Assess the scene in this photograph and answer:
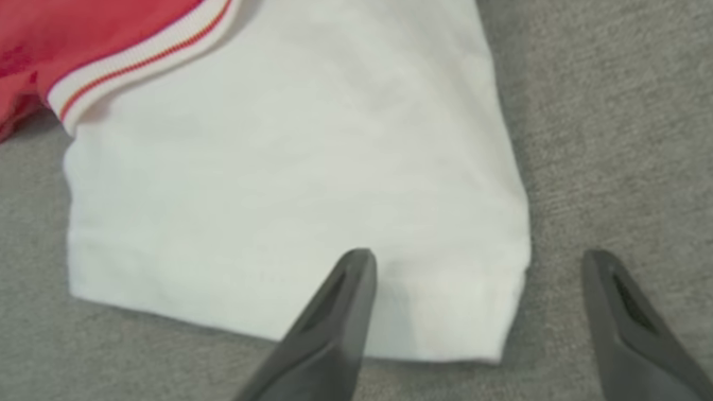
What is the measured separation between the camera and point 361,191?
11.2 centimetres

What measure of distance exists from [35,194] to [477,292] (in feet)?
0.502

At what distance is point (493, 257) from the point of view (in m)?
0.093

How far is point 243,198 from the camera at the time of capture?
5.03 inches

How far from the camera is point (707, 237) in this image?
0.073m

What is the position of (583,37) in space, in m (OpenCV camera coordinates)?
(0.042, -0.031, 0.093)

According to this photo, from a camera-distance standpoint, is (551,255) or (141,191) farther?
(141,191)

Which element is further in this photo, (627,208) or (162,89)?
(162,89)

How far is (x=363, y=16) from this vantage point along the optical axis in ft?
0.381

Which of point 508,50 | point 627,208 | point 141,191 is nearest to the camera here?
point 627,208

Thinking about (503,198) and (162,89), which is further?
(162,89)

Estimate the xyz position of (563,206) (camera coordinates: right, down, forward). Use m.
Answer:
(0.037, 0.001, 0.088)

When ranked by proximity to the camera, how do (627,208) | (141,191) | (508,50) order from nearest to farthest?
(627,208)
(508,50)
(141,191)

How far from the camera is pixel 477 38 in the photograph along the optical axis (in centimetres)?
9.7

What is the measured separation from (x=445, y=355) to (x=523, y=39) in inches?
2.48

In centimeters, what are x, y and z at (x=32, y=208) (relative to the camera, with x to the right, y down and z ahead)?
(-9.9, 0.3, 18.2)

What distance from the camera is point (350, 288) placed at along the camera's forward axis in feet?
0.296

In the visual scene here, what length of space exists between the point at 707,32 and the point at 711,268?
0.134ft

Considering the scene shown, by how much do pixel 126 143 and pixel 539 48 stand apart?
0.104 metres

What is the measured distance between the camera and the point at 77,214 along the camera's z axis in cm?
14.3

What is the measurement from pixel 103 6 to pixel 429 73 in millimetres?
124

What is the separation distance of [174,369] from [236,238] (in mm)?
36

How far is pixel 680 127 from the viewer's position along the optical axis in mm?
79
